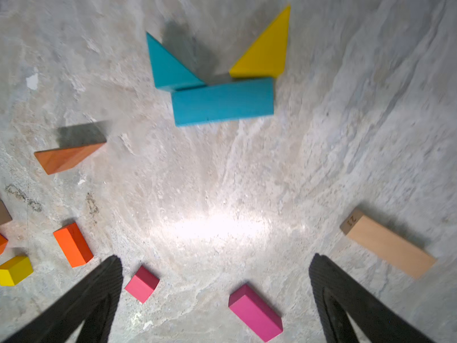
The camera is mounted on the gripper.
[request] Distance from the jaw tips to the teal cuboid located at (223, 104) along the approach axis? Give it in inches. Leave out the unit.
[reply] 4.5
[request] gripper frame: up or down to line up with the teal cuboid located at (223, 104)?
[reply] up
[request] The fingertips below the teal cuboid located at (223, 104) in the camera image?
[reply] yes
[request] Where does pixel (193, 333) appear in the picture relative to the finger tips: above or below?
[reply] below
